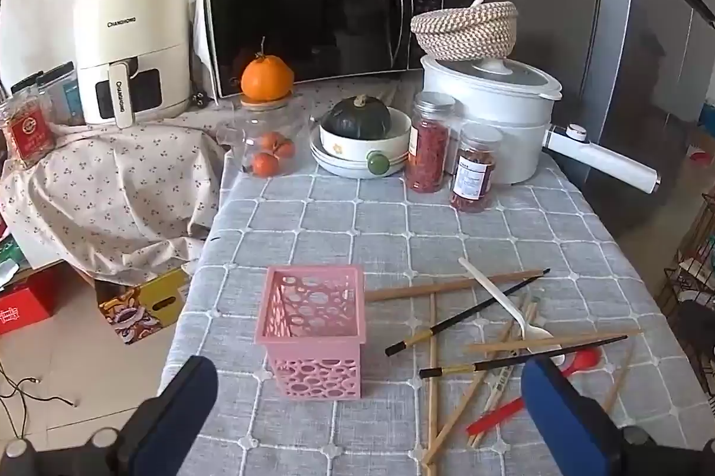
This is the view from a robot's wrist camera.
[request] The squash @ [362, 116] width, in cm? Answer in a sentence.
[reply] The real width of the squash @ [362, 116] is roughly 9.9 centimeters.
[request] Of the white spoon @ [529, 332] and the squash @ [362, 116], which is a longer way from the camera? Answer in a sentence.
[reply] Comparing the squash @ [362, 116] and the white spoon @ [529, 332], the more distant object is the squash.
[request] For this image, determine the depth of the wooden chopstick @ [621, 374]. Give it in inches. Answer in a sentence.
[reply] In this image, the depth of the wooden chopstick @ [621, 374] is roughly 12.0 inches.
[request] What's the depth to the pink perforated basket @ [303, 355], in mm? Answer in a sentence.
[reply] The pink perforated basket @ [303, 355] sits 253 millimeters from the camera.
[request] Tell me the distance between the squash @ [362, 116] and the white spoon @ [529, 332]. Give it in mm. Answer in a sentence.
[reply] The direct distance between the squash @ [362, 116] and the white spoon @ [529, 332] works out to 391 millimeters.
